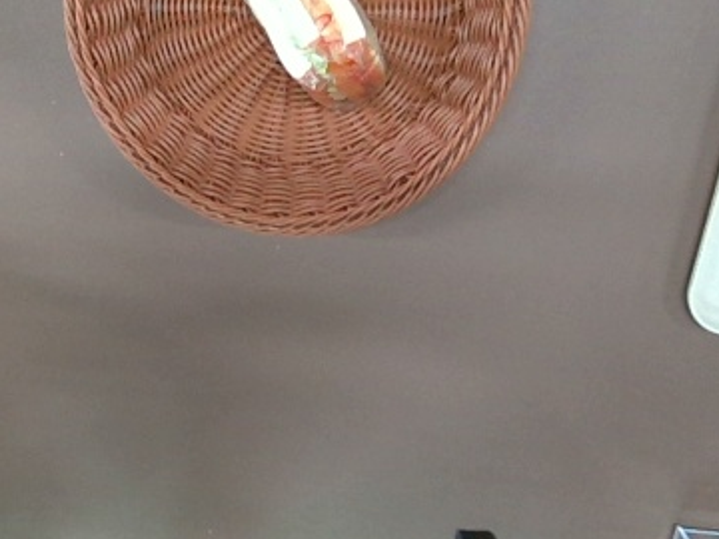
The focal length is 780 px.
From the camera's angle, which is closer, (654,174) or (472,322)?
(654,174)

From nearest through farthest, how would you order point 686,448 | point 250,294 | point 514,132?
point 514,132 → point 250,294 → point 686,448

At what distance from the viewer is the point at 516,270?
0.599m

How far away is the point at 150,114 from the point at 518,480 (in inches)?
16.52

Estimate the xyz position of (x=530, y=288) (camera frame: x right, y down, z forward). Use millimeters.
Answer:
(129, 15, 604)

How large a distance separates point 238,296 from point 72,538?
29.8cm

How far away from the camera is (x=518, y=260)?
59.7 cm

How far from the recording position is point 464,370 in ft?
2.063

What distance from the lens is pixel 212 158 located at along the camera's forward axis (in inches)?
21.64

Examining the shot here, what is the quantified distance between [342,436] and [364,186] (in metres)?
0.227

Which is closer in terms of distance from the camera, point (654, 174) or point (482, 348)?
point (654, 174)

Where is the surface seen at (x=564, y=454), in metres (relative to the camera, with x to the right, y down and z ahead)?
(0.168, 0.153, 0.653)

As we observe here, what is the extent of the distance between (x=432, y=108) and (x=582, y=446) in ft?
1.012

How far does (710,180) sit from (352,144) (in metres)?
0.256

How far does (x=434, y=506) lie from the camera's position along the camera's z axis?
26.47 inches

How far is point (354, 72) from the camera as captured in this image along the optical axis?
46.1cm

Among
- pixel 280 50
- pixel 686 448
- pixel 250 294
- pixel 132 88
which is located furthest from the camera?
pixel 686 448

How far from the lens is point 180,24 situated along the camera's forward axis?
0.530 meters

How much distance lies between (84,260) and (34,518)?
0.266 m

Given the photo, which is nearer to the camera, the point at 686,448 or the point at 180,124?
the point at 180,124

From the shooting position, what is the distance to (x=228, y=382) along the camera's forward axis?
0.636 metres

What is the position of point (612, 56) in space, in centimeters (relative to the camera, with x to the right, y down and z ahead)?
(17.0, -14.4, 54.8)

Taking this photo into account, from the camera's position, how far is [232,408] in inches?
25.37
